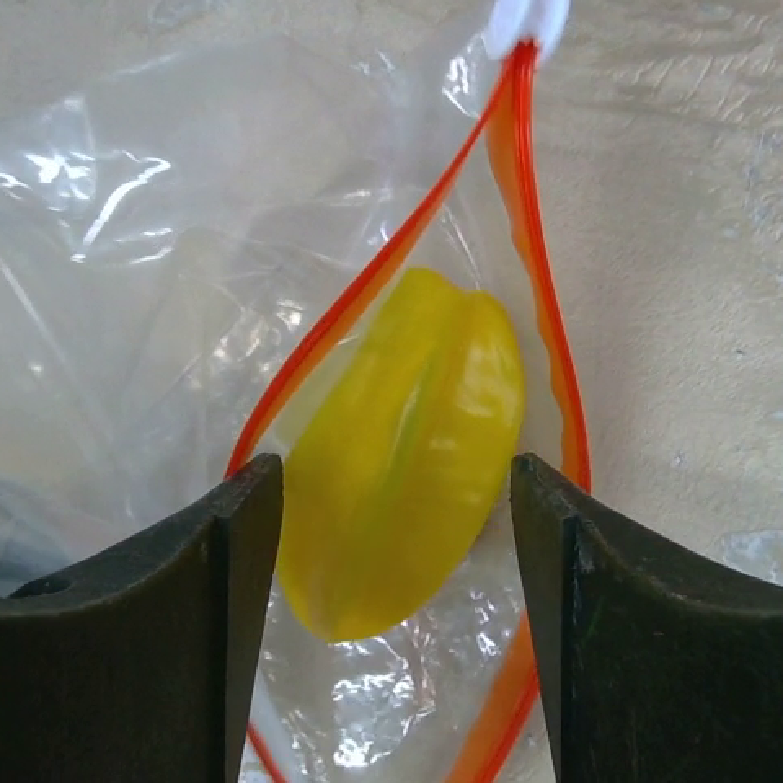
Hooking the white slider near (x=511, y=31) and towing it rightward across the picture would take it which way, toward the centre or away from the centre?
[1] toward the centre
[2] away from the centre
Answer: 2
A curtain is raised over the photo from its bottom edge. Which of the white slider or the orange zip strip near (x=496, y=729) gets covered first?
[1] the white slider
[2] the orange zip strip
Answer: 2
